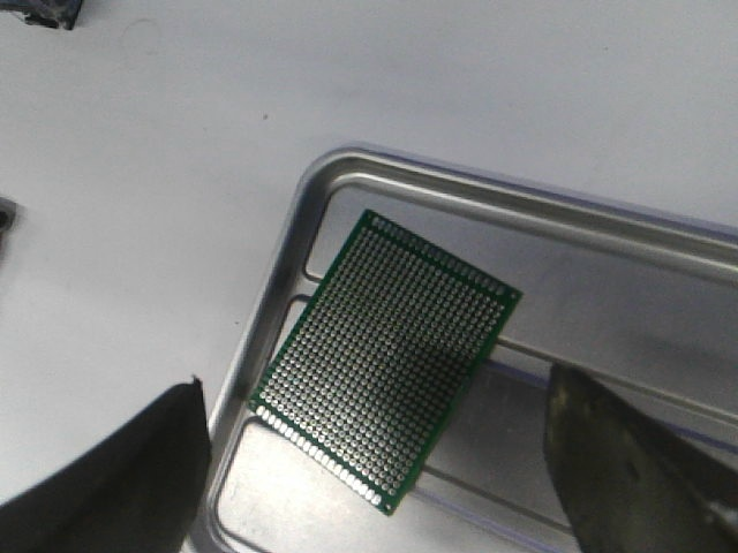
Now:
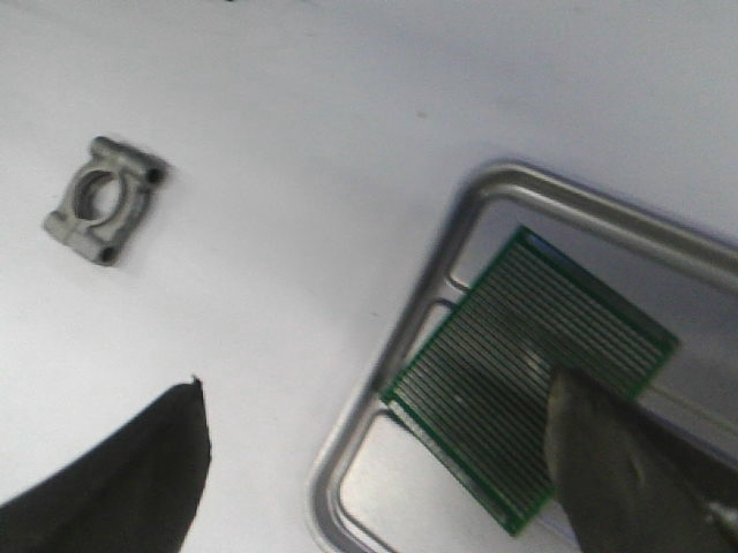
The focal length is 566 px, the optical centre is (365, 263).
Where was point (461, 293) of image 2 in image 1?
[317, 285]
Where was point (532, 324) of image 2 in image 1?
[385, 303]
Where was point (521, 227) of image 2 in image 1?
[367, 211]
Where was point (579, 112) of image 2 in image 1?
[406, 95]
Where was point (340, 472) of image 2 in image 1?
[216, 491]
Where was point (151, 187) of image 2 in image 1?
[2, 232]
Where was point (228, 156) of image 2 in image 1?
[78, 186]
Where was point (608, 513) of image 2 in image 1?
on the gripper
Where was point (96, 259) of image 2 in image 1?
out of view
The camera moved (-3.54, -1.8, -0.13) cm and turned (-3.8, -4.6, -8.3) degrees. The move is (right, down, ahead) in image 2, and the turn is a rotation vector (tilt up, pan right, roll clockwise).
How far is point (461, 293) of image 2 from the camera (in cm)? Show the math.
Match in image 1: (317, 285)
Lens distortion: small
Corrected for the turn = (317, 285) rotated by (3.8, 4.6, 8.3) degrees = (362, 244)
Parallax in x = 362 - 461 = -99 px
Pixels from centre = 362 - 365 = -3 px
Depth = (focal length * move right - pixels from centre * move ahead) / parallax = (566 * (-3.54) - (-3) * (-0.13)) / (-99) = (-2003.64 - 0.39) / (-99) = -2004.03 / (-99) = 20.2 cm
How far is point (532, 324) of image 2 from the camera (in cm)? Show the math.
Match in image 1: (385, 303)
Lens distortion: small
Corrected for the turn = (385, 303) rotated by (3.8, 4.6, 8.3) degrees = (427, 271)
Parallax in x = 427 - 532 = -105 px
Pixels from centre = 427 - 365 = 62 px
Depth = (focal length * move right - pixels from centre * move ahead) / parallax = (566 * (-3.54) - 62 * (-0.13)) / (-105) = (-2003.64 - (-8.06)) / (-105) = -1995.58 / (-105) = 19.0 cm
